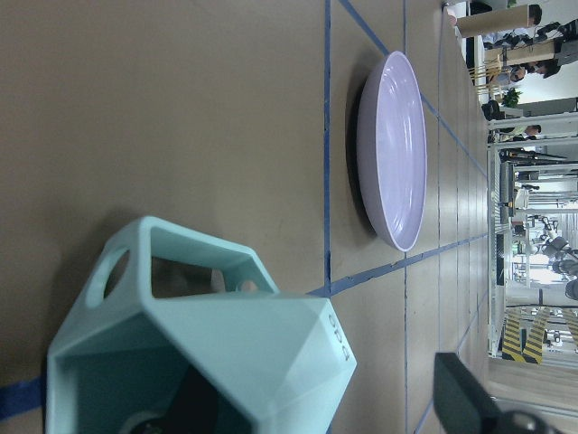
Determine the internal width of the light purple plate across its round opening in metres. around 0.195 meters
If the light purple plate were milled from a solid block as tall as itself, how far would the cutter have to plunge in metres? around 0.022 meters
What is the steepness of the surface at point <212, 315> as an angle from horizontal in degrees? around 54°
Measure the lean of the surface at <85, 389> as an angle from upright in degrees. around 88°
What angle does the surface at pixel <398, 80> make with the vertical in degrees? around 54°
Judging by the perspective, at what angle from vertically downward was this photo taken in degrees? around 61°
